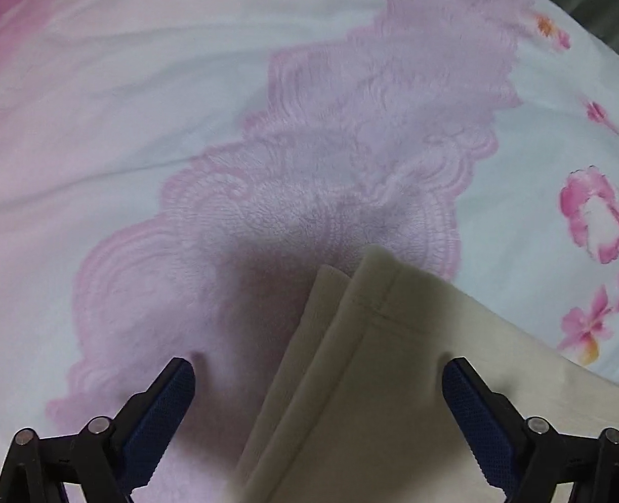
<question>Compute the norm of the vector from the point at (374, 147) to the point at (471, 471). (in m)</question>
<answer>0.170 m</answer>
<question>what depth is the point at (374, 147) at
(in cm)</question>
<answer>14.4 cm</answer>
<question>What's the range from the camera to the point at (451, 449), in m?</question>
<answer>0.113 m</answer>
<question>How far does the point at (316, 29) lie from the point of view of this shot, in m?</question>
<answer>0.159 m</answer>
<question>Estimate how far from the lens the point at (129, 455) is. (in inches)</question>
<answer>2.3 in</answer>
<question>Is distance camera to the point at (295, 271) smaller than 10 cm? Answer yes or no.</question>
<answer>no</answer>
